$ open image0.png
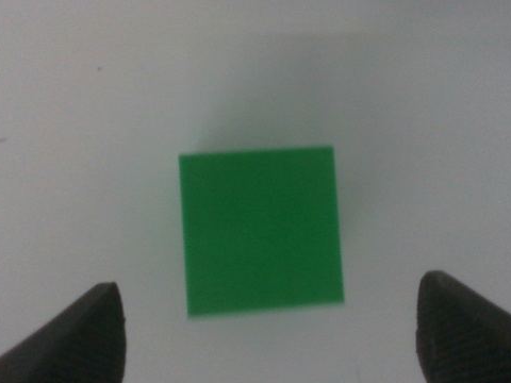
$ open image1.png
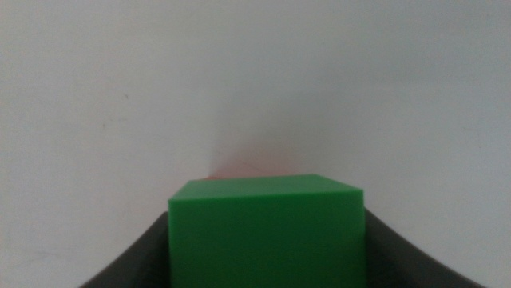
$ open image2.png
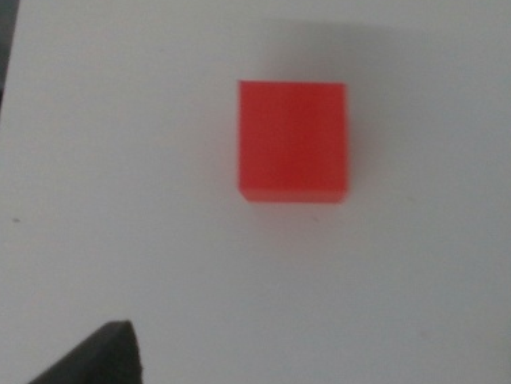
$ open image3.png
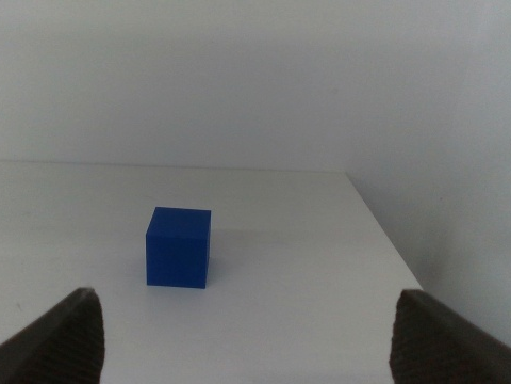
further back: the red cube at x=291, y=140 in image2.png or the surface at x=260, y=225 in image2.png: The surface at x=260, y=225 in image2.png.
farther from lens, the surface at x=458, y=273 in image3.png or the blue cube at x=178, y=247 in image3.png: The surface at x=458, y=273 in image3.png.
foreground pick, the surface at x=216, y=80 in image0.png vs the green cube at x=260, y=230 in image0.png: The green cube at x=260, y=230 in image0.png.
